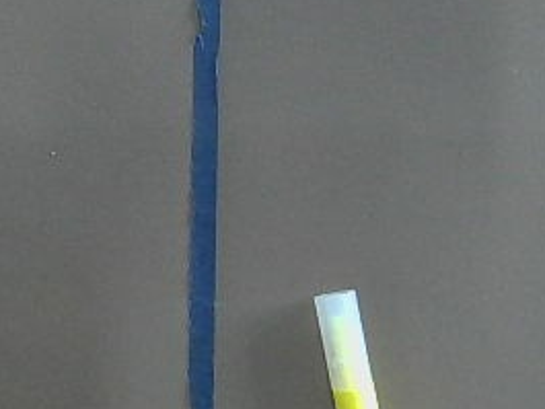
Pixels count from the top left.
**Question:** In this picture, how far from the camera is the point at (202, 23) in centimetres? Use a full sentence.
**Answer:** The point at (202, 23) has a depth from the camera of 36.7 centimetres.

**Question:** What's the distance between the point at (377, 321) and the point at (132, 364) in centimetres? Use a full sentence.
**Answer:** The actual distance between the point at (377, 321) and the point at (132, 364) is close to 9.5 centimetres.

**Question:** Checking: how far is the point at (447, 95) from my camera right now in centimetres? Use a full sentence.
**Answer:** Looking through the camera, the point at (447, 95) is about 36.9 centimetres away.

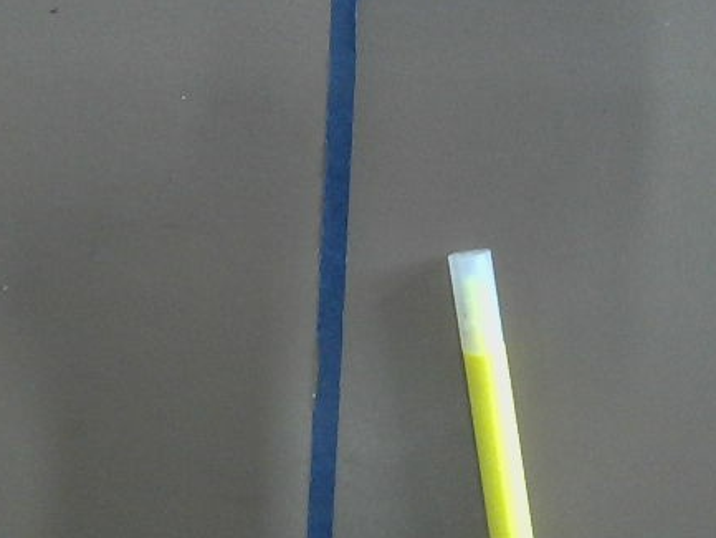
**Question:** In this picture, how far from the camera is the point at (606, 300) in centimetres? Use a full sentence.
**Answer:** The point at (606, 300) has a depth from the camera of 28.7 centimetres.

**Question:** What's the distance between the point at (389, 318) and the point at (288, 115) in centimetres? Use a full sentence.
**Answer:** The actual distance between the point at (389, 318) and the point at (288, 115) is close to 8.5 centimetres.

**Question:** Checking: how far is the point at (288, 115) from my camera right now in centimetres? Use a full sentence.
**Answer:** Looking through the camera, the point at (288, 115) is about 28.0 centimetres away.

